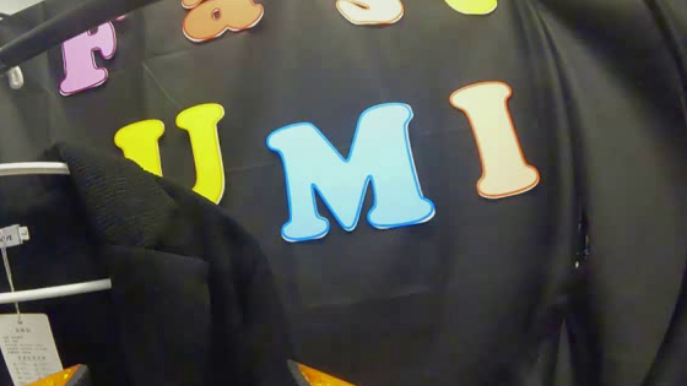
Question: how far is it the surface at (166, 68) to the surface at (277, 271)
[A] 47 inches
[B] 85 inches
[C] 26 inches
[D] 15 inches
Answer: C

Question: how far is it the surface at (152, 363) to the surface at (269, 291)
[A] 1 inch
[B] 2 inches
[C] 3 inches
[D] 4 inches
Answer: D

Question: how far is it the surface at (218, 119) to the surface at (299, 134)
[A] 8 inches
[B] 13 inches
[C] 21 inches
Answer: A

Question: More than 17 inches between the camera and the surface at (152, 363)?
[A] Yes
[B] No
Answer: B

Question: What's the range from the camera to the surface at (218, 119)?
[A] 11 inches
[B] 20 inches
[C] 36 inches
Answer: C

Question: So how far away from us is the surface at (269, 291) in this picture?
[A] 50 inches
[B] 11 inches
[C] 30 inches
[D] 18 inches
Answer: B

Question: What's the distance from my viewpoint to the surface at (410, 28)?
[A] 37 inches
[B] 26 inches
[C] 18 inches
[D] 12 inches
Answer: A

